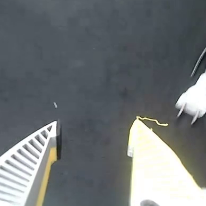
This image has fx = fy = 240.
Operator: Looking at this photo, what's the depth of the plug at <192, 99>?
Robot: 239 millimetres
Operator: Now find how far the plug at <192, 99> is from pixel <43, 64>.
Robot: 151 millimetres
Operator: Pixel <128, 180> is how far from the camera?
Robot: 213 millimetres
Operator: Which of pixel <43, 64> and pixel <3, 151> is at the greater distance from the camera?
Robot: pixel <43, 64>
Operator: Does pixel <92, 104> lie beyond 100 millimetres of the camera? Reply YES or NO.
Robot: YES
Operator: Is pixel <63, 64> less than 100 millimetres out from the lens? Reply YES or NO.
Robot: NO
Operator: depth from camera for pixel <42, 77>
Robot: 244 millimetres
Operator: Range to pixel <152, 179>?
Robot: 90 millimetres
